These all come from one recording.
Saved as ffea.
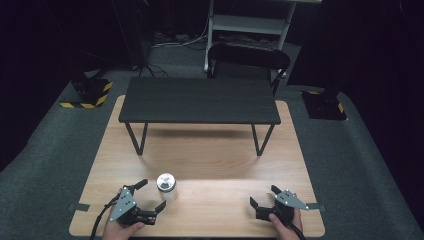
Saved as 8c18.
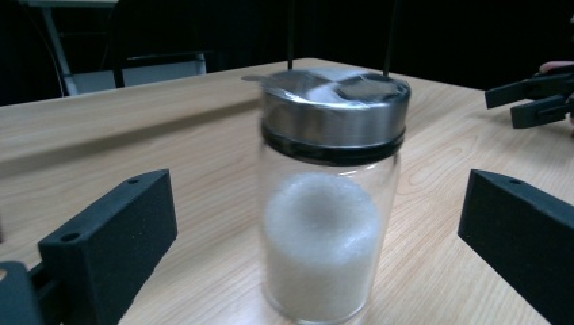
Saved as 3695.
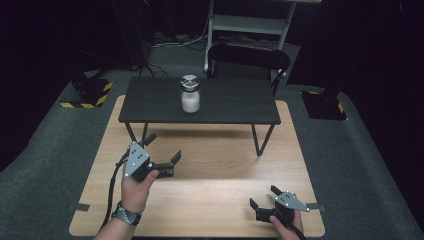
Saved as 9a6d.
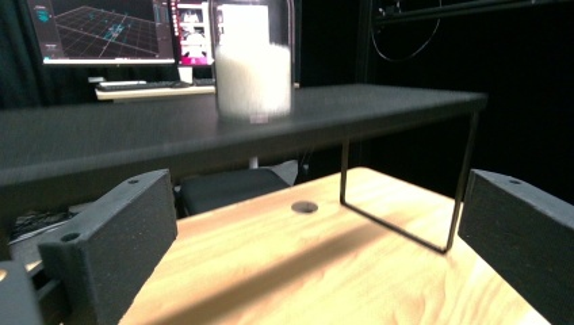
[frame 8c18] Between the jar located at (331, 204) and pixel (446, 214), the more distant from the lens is pixel (446, 214).
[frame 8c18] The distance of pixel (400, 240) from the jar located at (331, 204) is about 12.4 cm.
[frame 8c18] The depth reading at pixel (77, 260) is 5.6 cm.
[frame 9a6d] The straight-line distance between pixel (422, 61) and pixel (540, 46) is 43.3 cm.
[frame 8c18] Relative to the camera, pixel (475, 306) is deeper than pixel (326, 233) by 4.2 cm.
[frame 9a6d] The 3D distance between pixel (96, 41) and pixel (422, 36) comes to 164.0 cm.
